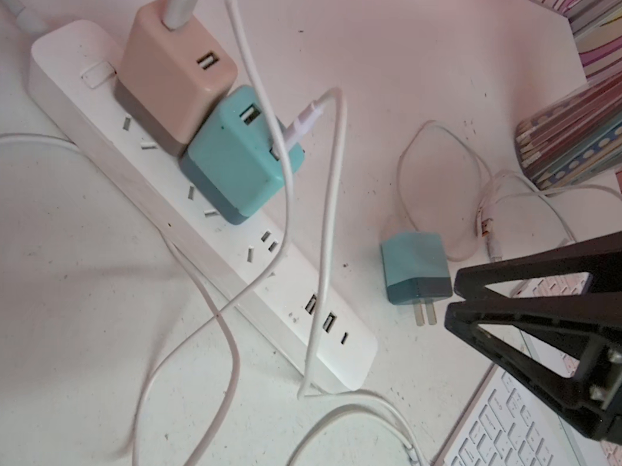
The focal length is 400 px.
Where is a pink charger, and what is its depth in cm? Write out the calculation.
Location: (174, 77)
Edges: (129, 112), (209, 32)
Size in pixels = √((209 − 129)² + (112 − 32)²) = 113 px
Actual size ≈ 5.0 cm
Depth = focal length × actual size / size in pixels = 400 × 5.0 / 113 = 17.7 cm
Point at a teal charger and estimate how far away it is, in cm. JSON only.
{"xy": [240, 157], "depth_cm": 16.8}
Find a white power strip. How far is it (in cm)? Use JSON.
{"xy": [204, 230], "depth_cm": 19.7}
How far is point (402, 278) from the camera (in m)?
0.268
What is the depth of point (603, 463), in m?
0.371
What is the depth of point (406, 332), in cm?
28.6
